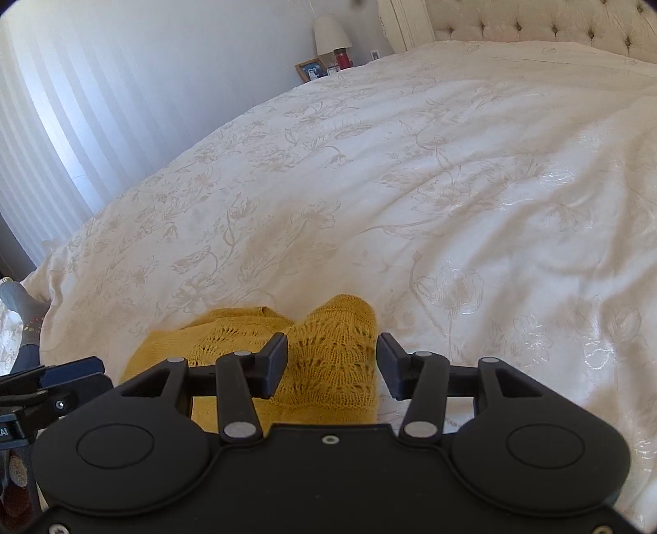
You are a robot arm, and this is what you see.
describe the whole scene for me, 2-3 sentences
A black two-fingered gripper is in front of a bed with a cream floral-embroidered cover and a tufted headboard, with a mustard yellow knitted item bunched up at its fingertips. Behind the bed there's a lamp with a white shade and a picture frame, and pale vertical blinds or curtains hang at the left. Part of another dark device pokes in at the lower left edge.
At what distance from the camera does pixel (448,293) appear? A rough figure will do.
about 8 inches
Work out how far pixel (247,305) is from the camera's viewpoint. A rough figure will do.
about 11 inches
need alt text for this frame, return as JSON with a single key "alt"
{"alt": "Wrist camera view of a black gripper by a mustard yellow knit item on a bed with a cream floral cover"}
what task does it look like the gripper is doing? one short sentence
It looks to be handling a yellow knitted item on a bed, maybe to fold or move it.
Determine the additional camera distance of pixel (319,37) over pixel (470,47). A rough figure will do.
about 26 inches
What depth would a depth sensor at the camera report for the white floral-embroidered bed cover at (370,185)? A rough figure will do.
about 14 inches
